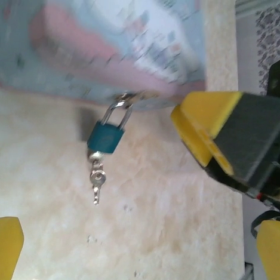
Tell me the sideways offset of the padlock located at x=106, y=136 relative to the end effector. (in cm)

3 left

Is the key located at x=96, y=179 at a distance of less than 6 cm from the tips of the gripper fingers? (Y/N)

N

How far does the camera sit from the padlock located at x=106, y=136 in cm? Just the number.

19

